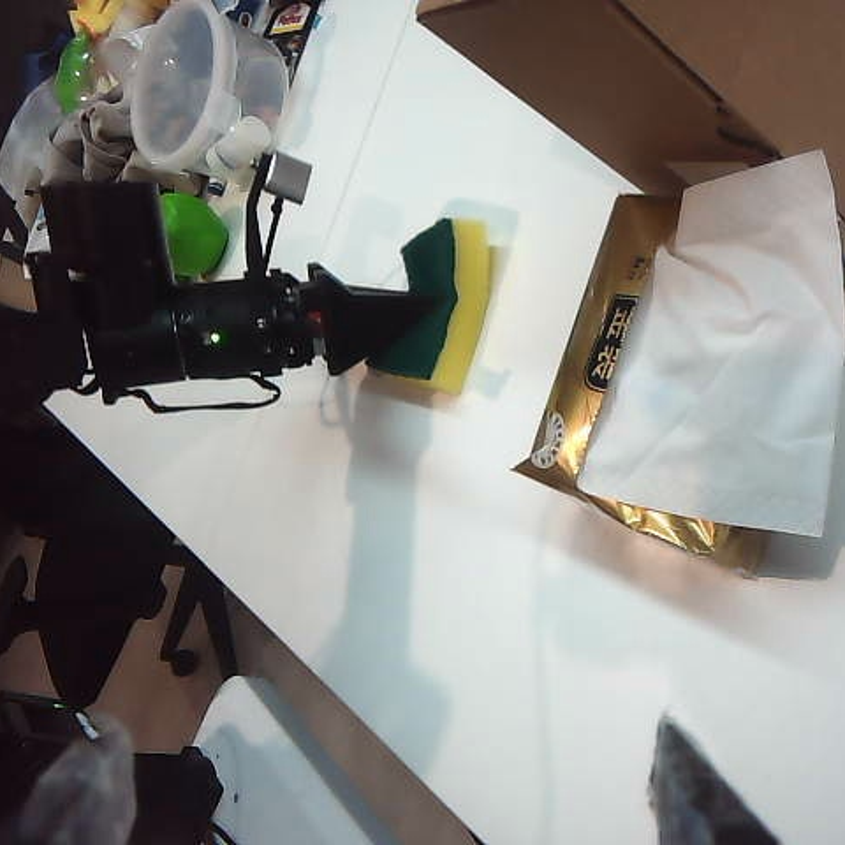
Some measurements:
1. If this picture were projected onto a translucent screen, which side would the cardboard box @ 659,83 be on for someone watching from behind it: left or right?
Left
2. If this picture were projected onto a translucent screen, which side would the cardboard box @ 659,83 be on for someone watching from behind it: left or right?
Left
